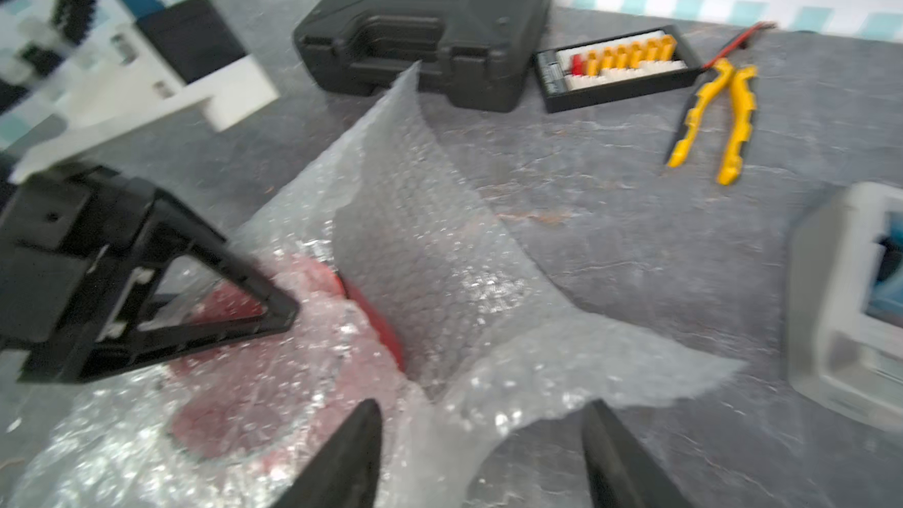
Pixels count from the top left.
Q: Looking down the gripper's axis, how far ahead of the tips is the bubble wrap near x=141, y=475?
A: Around 2.6 centimeters forward.
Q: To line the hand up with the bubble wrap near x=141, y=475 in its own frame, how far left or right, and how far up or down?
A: It's 15.0 centimeters to the left and 6.9 centimeters down in the gripper's frame.
